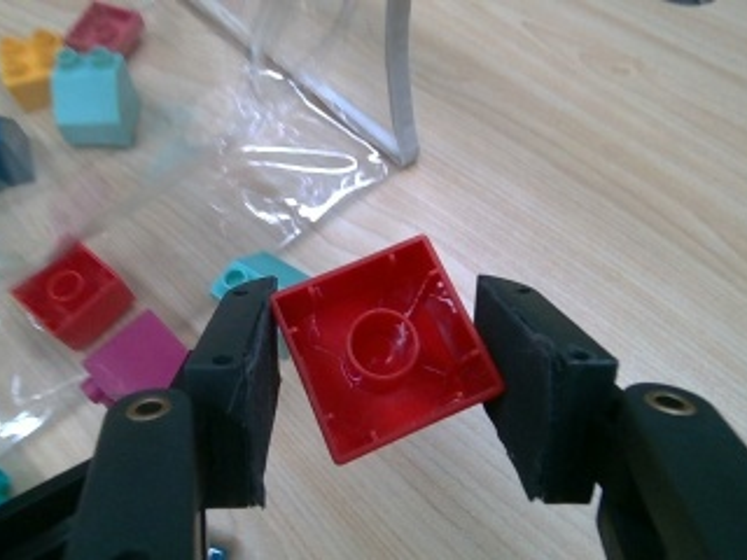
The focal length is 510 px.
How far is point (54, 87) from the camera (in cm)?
23.9
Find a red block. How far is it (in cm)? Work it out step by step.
Pixel: (386, 344)
Opposite edges: (305, 381), (465, 310)
Apparent size = sqrt((465 - 305)^2 + (381 - 310)^2) = 175 px
Physical size: about 3.2 cm
Depth = focal length * physical size / apparent size = 510 * 3.2 / 175 = 9.3 cm
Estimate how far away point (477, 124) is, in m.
0.258
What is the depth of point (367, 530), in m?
0.173
